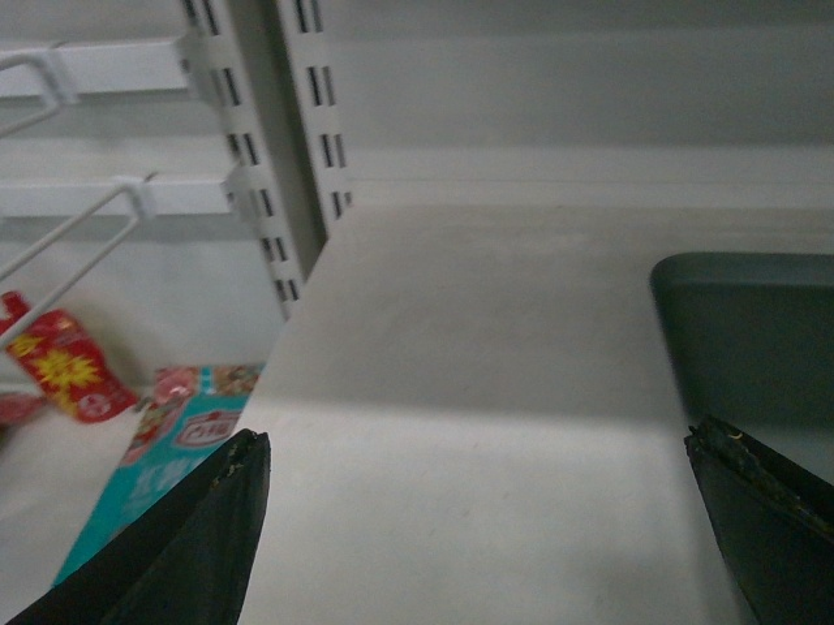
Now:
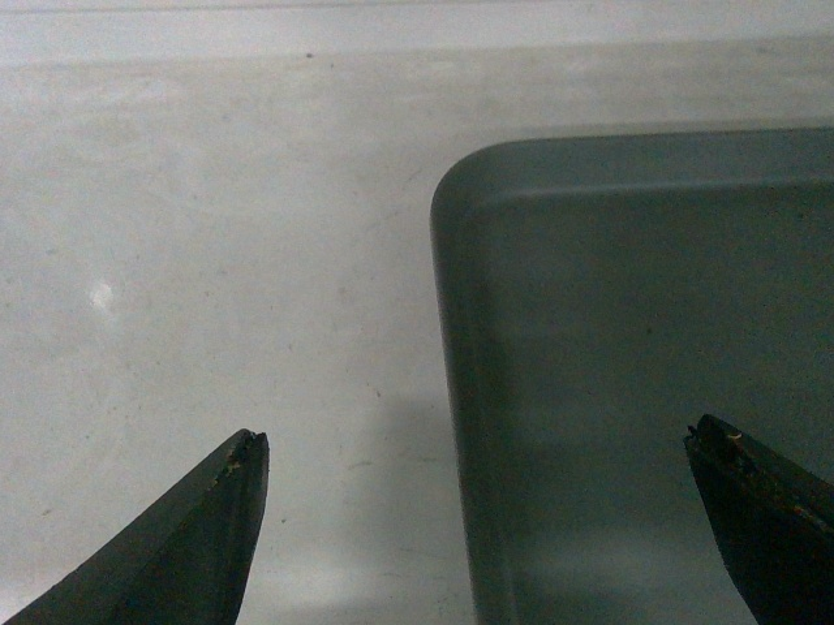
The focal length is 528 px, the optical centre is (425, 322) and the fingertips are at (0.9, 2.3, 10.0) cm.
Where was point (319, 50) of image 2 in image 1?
[564, 204]
